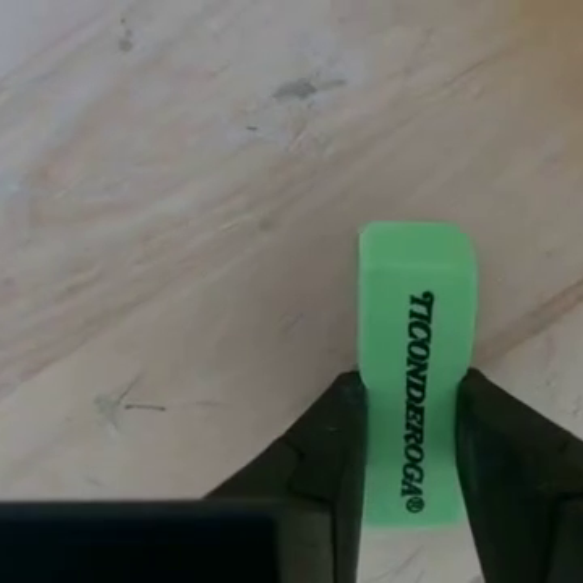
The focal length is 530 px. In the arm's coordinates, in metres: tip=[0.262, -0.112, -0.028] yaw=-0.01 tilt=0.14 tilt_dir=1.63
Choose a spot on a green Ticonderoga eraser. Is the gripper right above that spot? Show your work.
Green Ticonderoga eraser: at (417, 331)
Where the gripper would land: (402, 389)
Gap right in the image ≈ 0.001 m
Gap up in the image ≈ 0.017 m
Image right, in the arm's axes = (cos(yaw), sin(yaw)) = (cos(-0.01), sin(-0.01)) = (1.000, -0.010)
Image up, in the arm's axes = (-sin(yaw), cos(yaw)) = (0.010, 1.000)
Move = gap right × image right + gap up × image up = 0.001 × (1.000, -0.010) + 0.017 × (0.010, 1.000) = (0.001, 0.017) m
Goal = tip + move = (0.262, -0.112) + (0.001, 0.017) = (0.263, -0.095) m
Length of the move = √(0.001² + 0.017²) = 0.017 m
Lined up (within 0.02 m)? 0.017 < 0.02, so yes
